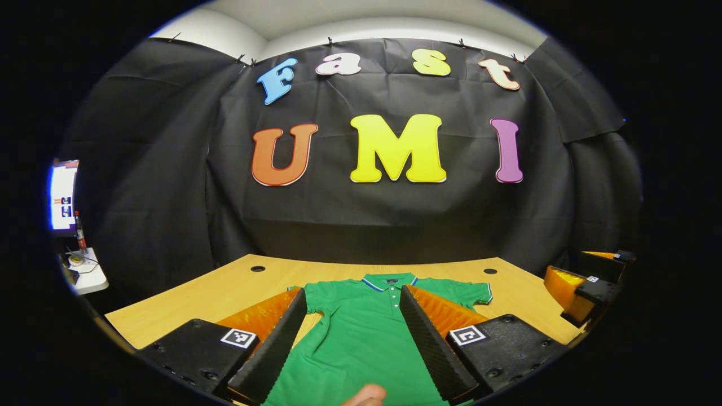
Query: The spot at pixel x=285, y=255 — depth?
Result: ~64.5cm.
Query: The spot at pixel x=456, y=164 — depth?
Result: ~57.3cm.
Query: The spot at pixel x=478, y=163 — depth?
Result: ~55.7cm.
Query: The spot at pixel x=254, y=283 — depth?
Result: ~42.7cm.
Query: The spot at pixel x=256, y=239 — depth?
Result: ~65.2cm.
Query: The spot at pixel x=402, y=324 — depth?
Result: ~29.2cm.
